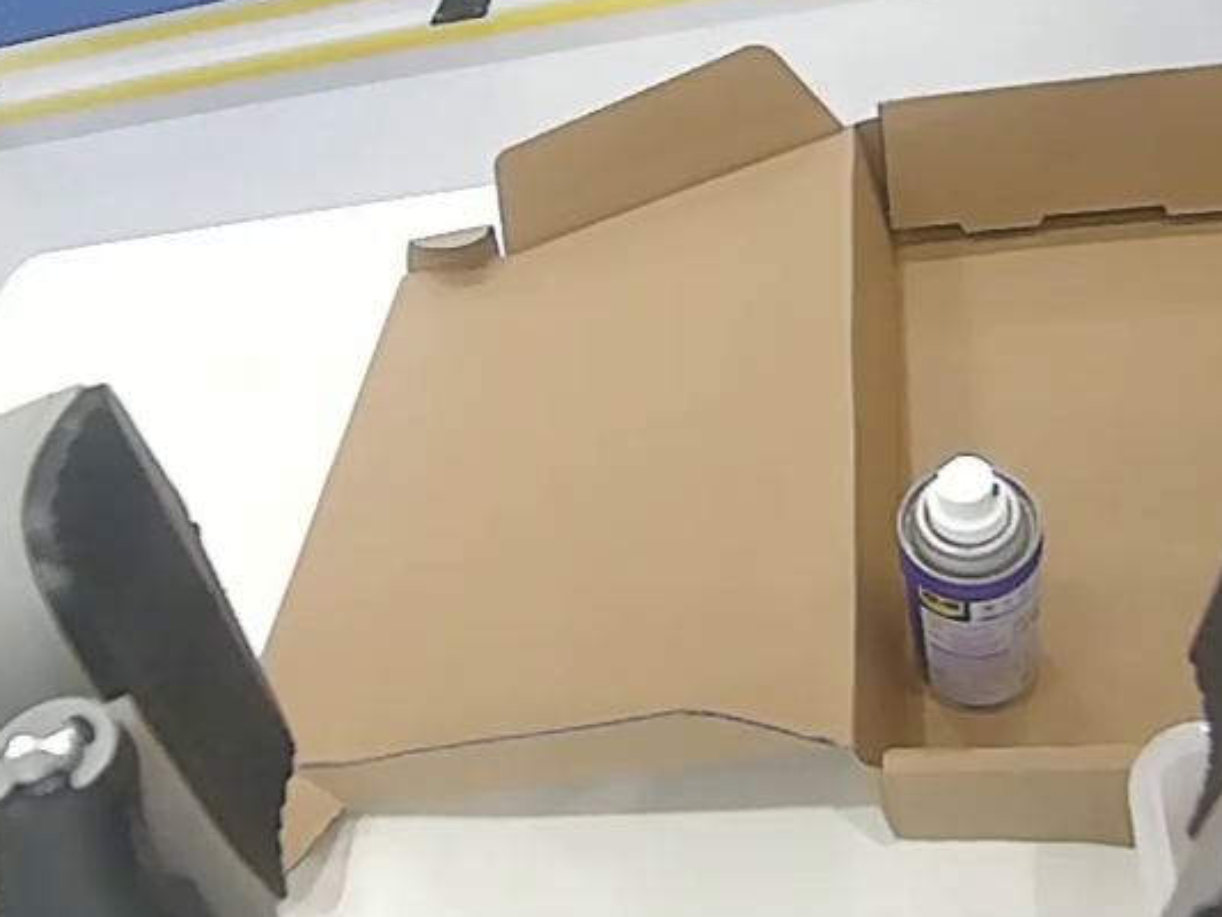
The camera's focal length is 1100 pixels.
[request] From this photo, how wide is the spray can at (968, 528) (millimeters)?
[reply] Best guess: 40 mm.
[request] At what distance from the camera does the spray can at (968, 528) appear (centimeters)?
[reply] Estimated at 32.1 cm.
